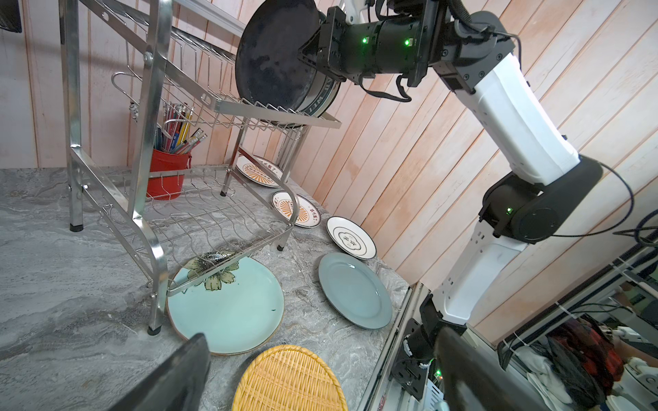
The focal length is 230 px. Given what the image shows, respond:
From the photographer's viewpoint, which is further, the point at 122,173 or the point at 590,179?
the point at 122,173

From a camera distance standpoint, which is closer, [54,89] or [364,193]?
[54,89]

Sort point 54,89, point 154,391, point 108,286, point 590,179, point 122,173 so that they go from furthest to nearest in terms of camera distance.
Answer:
point 122,173 → point 54,89 → point 108,286 → point 590,179 → point 154,391

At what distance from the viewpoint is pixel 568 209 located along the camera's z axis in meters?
0.335

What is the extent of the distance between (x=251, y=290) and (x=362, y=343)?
10.30 inches

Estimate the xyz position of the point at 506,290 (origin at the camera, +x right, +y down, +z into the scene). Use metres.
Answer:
(0.567, 0.227, 0.709)

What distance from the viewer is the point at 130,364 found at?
11.77 inches

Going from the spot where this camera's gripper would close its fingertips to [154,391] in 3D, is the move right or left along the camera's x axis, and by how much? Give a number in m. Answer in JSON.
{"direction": "left", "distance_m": 0.047}

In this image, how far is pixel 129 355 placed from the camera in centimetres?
30.5

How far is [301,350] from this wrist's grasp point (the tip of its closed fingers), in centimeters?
35.5

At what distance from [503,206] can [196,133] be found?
60.0cm

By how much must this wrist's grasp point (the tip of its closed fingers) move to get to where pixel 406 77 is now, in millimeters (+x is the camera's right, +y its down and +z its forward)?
(111, -215, 206)

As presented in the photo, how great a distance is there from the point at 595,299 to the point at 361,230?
64.5cm

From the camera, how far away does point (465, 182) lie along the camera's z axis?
72.7 cm

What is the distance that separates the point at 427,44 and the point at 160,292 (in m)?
0.439

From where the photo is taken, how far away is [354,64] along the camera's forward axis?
0.324 m

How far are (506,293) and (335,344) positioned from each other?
59.2 centimetres

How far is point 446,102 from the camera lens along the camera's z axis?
2.363 feet

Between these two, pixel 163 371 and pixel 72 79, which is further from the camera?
pixel 72 79

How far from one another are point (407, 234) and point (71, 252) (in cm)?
85.4

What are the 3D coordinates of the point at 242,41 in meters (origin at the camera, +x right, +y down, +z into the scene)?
(-0.143, -0.287, 0.415)

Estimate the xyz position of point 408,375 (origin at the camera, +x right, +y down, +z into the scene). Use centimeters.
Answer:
(18.2, 32.1, 48.2)

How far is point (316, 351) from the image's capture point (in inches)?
17.25

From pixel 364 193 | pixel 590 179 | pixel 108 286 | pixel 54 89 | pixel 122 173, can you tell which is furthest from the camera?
pixel 364 193

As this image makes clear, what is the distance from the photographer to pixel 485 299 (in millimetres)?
740

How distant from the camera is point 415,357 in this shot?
0.514 metres

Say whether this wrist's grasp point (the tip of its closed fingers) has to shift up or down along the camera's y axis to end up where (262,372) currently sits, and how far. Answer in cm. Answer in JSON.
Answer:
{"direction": "down", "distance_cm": 17.8}
